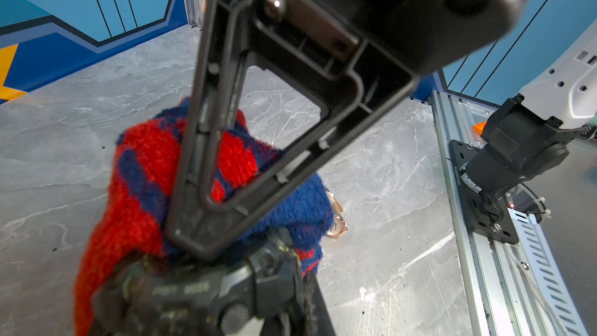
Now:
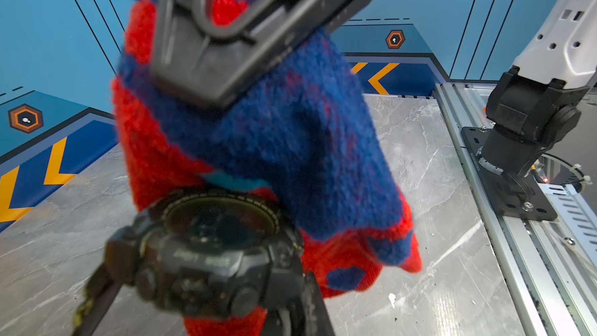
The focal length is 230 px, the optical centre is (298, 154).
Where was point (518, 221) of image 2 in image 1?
[485, 239]
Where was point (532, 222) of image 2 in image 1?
[496, 243]
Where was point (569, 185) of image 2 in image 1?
[531, 215]
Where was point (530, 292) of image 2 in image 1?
[483, 305]
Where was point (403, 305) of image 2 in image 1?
[371, 300]
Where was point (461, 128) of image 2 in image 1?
[450, 140]
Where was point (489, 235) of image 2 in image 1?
[458, 247]
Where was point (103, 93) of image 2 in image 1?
[71, 3]
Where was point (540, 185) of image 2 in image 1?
[509, 210]
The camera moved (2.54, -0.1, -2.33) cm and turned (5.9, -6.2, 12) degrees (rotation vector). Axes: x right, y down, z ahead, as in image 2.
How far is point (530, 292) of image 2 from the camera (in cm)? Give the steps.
Same point in image 1: (483, 305)
Lens distortion: small, but non-square pixels can throw off triangulation
Depth ≈ 25.8 cm
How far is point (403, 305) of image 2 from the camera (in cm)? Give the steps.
Same point in image 1: (371, 300)
Lens distortion: small, but non-square pixels can throw off triangulation
Depth ≈ 24.9 cm
